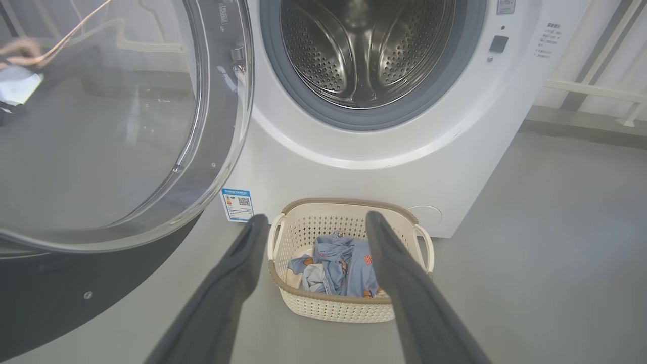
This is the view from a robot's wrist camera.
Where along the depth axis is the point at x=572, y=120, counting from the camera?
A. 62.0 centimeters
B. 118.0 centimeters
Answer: B
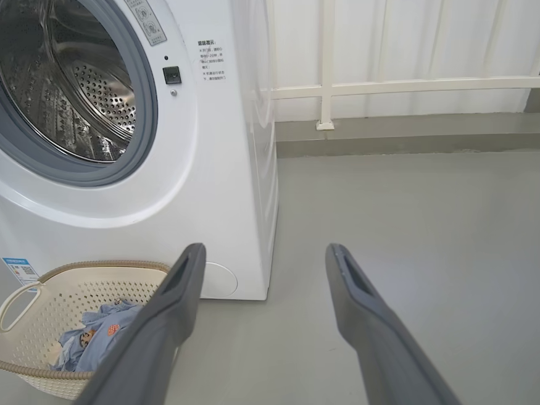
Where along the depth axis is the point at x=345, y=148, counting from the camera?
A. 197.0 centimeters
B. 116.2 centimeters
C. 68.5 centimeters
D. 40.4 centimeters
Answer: B
